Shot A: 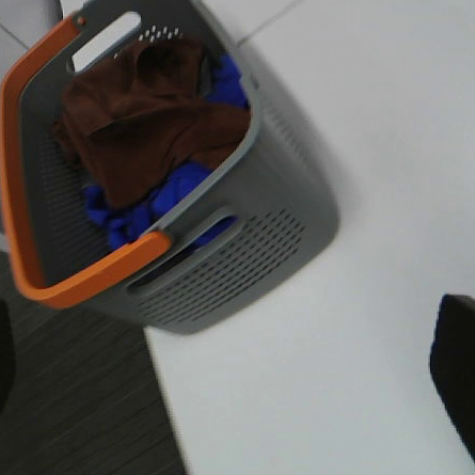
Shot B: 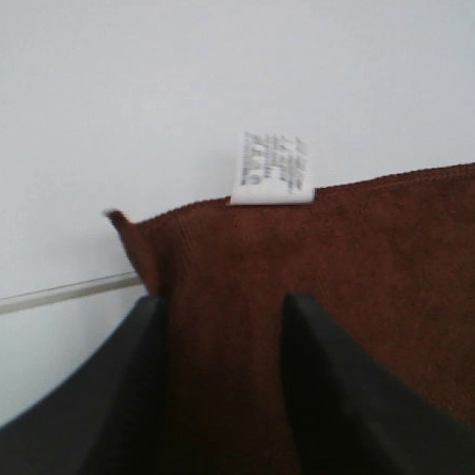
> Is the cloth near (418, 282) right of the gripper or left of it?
right
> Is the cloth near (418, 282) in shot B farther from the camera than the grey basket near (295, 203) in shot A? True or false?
false
